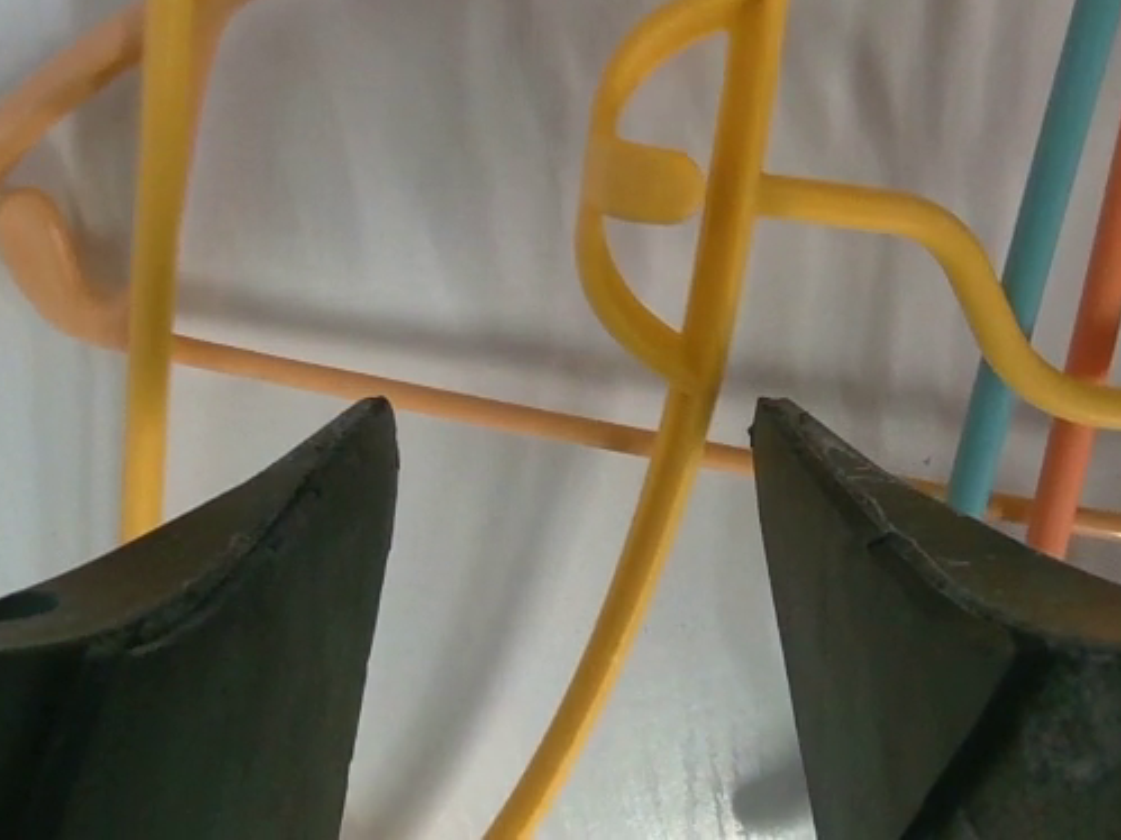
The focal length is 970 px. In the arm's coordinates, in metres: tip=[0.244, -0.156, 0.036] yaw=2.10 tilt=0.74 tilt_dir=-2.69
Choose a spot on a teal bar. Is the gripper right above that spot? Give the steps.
Teal bar: pixel (1086, 32)
Spot straight below the gripper: (565, 379)
Error right in the picture ≈ 0.076 m
Error up in the picture ≈ 0.059 m
Picture right, in the arm's axes = (cos(yaw), sin(yaw)) = (cos(2.10), sin(2.10)) = (-0.505, 0.863)
Picture up, in the arm's axes = (-sin(yaw), cos(yaw)) = (-0.863, -0.505)
Move = error right × picture right + error up × picture up = 0.076 × (-0.505, 0.863) + 0.059 × (-0.863, -0.505) = (-0.089, 0.036) m
Goal = tip + move = (0.244, -0.156) + (-0.089, 0.036) = (0.155, -0.120) m
Length of the move = √((-0.089)² + 0.036²) = 0.096 m
Lined up (within 0.02 m)? 0.096 ≥ 0.02, so no
